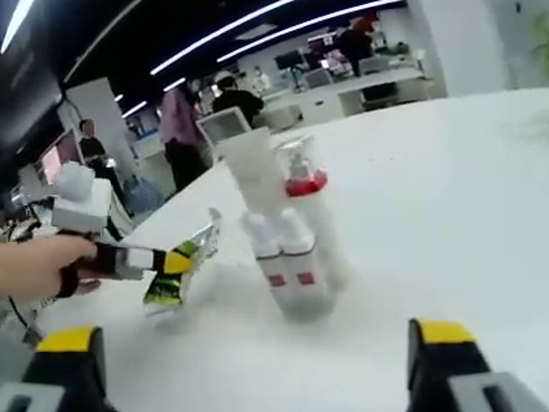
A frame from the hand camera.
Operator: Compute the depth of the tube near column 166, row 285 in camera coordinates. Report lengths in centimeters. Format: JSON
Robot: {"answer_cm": 30.2}
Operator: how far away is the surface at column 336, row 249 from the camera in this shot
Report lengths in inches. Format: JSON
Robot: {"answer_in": 11.0}
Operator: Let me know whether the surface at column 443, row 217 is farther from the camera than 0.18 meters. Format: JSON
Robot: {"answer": true}
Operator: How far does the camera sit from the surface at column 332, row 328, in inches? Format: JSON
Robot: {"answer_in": 9.6}
